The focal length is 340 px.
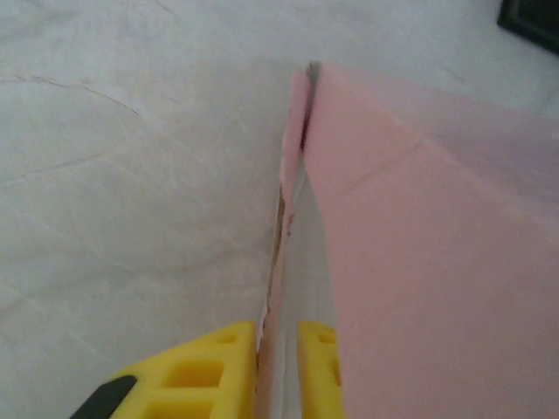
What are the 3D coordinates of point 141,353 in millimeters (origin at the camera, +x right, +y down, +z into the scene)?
(-46, 49, 117)

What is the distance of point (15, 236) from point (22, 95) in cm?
5.7

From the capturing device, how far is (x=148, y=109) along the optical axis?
0.142 metres

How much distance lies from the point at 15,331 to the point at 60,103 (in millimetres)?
86

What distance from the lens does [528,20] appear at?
187 mm

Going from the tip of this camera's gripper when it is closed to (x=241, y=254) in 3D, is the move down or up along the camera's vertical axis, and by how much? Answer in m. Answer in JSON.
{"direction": "up", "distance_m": 0.018}

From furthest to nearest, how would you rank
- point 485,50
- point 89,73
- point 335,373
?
1. point 485,50
2. point 89,73
3. point 335,373

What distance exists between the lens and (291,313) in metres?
0.131

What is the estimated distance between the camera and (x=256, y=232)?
13.7cm

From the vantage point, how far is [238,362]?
0.068 m

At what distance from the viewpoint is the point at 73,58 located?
5.61 inches

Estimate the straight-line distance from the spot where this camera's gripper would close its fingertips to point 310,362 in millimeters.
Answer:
26

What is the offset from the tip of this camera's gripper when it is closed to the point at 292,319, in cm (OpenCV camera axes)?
(0.6, 0.6, 3.7)

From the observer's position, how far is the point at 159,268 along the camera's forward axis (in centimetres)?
12.6

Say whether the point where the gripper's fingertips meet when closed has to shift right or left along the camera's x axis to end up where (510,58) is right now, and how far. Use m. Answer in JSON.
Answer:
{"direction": "right", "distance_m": 0.132}

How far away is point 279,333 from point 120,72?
0.413 feet

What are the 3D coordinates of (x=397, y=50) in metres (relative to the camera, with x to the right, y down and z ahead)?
(0.064, -0.083, 0.177)

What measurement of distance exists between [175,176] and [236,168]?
0.081 ft

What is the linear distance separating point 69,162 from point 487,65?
8.36 inches

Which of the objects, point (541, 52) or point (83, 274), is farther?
point (541, 52)

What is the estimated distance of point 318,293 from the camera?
0.135 m

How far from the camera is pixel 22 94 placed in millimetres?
134

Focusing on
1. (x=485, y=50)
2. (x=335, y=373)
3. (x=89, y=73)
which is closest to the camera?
(x=335, y=373)

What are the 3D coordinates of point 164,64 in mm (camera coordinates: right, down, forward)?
(-48, -64, 149)

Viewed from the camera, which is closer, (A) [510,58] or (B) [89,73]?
(B) [89,73]

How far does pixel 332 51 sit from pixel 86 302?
15.4 cm

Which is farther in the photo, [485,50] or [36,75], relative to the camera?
[485,50]
